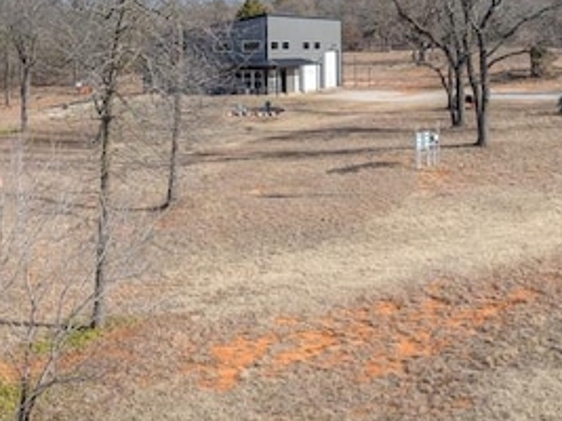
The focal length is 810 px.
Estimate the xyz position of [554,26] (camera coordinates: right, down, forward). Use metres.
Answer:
(18.36, -12.40, 53.69)

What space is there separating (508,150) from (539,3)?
11.8 metres

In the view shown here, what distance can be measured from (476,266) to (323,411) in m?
6.29

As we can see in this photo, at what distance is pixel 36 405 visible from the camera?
34.2 ft

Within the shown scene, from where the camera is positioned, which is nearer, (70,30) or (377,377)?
(377,377)

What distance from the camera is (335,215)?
771 inches

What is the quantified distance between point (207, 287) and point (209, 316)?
1619 millimetres

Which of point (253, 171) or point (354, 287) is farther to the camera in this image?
point (253, 171)

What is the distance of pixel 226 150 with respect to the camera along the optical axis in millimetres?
30517

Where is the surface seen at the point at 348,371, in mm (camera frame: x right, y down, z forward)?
(889, 2105, 11168)

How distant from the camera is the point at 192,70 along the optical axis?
809 inches

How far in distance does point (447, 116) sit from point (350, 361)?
26630 millimetres

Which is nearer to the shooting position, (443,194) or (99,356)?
(99,356)

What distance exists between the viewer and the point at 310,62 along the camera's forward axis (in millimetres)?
53900

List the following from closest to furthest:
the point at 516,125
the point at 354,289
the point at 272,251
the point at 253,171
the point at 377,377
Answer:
the point at 377,377
the point at 354,289
the point at 272,251
the point at 253,171
the point at 516,125

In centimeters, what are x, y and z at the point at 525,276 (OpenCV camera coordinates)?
(426, 111, 1455)

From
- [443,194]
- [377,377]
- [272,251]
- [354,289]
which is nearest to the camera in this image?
[377,377]

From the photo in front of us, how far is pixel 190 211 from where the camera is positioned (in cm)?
2086

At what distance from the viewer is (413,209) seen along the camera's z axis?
19.9 metres

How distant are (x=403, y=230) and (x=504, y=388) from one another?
7996 millimetres

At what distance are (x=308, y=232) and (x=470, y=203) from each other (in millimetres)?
4567

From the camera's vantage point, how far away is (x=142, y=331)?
13.0 meters

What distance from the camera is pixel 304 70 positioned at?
5516 centimetres
